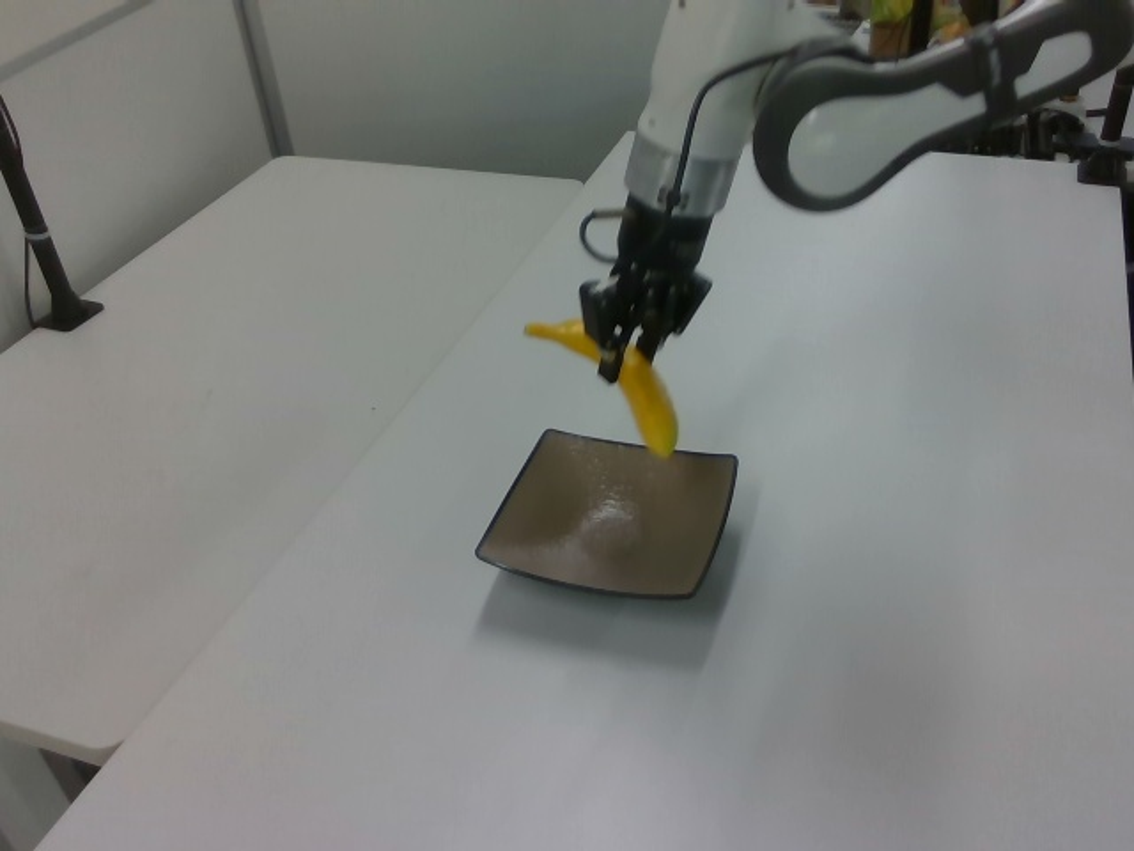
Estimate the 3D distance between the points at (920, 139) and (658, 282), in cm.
26.6
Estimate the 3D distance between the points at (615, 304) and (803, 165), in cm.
25.5
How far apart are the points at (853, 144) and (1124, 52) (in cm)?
19.5
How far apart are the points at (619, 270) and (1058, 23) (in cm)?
37.4
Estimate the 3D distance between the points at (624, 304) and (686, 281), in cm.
6.6
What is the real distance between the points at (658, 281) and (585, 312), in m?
0.069
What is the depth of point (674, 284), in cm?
94.4
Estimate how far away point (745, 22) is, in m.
0.787
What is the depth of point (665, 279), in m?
0.945
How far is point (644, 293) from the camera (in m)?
0.930
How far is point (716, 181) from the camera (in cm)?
86.0
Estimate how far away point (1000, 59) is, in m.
0.724
